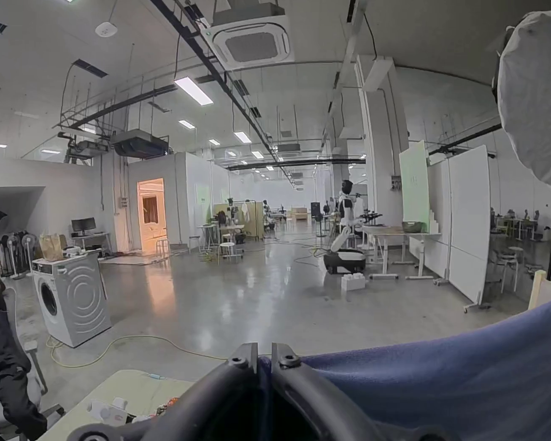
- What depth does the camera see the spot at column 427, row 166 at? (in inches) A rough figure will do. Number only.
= 134
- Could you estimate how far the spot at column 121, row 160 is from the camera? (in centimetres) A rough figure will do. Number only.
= 630
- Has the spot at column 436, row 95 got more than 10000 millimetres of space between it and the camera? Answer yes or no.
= No.
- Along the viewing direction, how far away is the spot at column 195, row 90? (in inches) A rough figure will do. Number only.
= 149
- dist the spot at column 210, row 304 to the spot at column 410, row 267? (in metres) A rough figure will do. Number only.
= 3.43
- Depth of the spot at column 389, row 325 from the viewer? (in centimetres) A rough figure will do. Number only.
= 203
